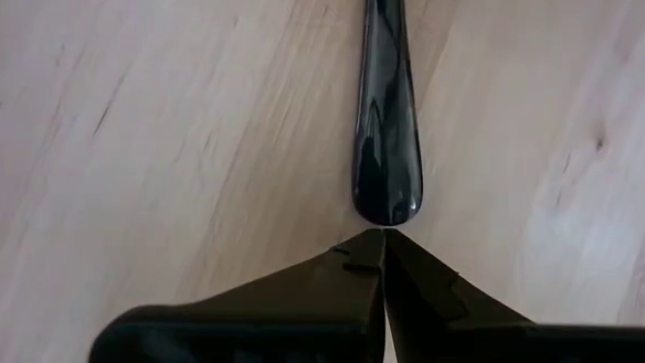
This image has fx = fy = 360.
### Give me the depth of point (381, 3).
9.5 centimetres

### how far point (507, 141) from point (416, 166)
3.3 centimetres

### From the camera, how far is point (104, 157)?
9.2 centimetres

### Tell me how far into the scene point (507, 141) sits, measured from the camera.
10.7 centimetres

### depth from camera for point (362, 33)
9.8 centimetres

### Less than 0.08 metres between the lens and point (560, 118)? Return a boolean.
false

